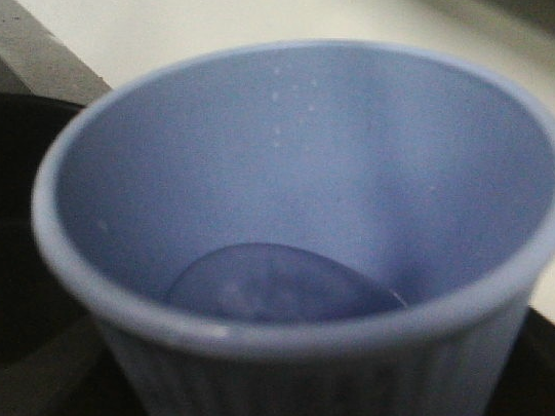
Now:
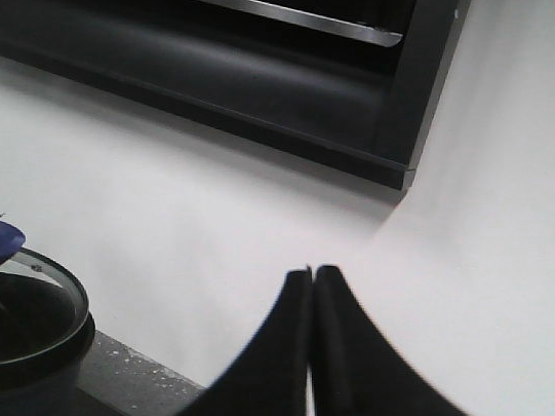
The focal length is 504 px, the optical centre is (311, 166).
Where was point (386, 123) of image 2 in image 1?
out of view
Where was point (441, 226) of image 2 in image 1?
out of view
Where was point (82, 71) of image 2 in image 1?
out of view
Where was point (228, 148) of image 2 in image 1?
out of view
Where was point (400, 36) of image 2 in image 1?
out of view
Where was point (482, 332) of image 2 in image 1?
out of view
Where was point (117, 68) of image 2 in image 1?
out of view
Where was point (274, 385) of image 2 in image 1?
on the gripper
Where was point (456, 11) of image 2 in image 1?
out of view
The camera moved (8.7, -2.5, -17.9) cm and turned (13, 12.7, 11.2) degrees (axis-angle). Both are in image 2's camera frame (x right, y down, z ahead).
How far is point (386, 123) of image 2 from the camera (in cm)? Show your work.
Same point in image 1: out of view, so can't triangulate
Depth by eye ≈ 44.5 cm
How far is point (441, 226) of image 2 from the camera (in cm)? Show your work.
Same point in image 1: out of view, so can't triangulate
Depth by eye ≈ 49.9 cm
